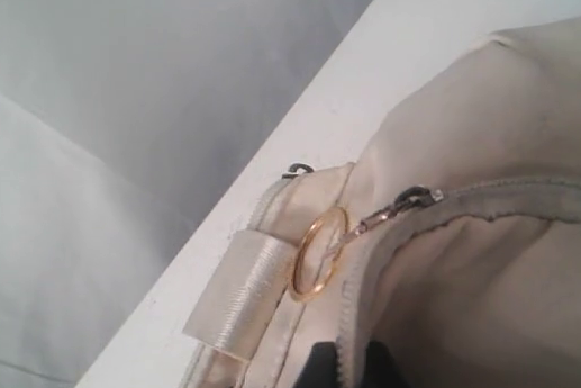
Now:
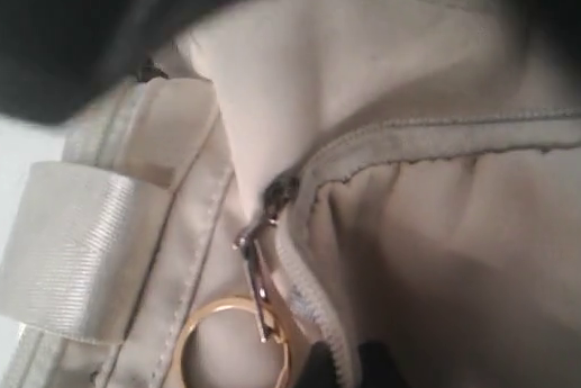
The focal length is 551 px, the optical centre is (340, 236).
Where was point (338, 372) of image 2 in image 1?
on the gripper
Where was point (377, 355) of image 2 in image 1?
on the gripper
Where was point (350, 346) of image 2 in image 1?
on the gripper
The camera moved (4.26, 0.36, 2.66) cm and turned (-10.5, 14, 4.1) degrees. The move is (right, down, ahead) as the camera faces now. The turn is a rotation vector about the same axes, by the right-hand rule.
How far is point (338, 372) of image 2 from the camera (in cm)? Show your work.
In image 1: it moves with the camera, so can't triangulate
Depth ~ 10.1 cm
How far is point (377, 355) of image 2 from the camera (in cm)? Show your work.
In image 1: it moves with the camera, so can't triangulate
Depth ~ 10.7 cm
